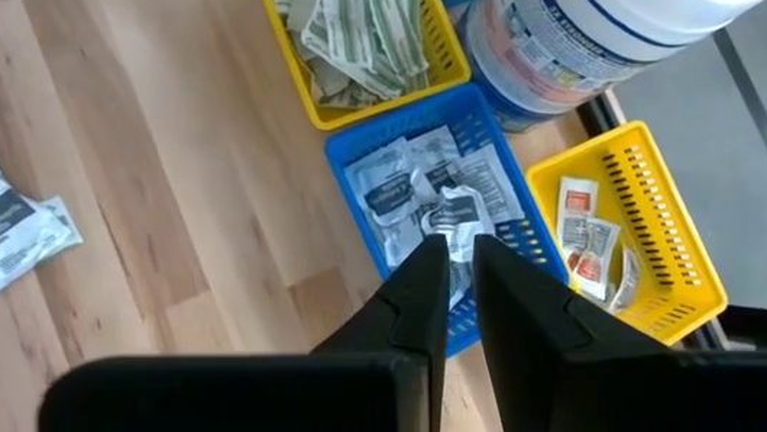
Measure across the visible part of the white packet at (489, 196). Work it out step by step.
Real span ≈ 5.5 cm
Endpoints: (469, 154), (501, 222)
Span in the image = √((501 − 469)² + (222 − 154)²) = 75 px
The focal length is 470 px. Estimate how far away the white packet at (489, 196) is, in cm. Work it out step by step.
Distance from the camera = focal length × real span / span in the image = 470 × 5.5 / 75 = 34.5 cm
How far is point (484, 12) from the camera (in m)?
0.286
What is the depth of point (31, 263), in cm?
28.0
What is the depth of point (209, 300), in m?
0.307
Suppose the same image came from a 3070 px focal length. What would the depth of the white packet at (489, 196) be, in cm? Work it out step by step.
Distance from the camera = focal length × real span / span in the image = 3070 × 5.5 / 75 = 225.1 cm
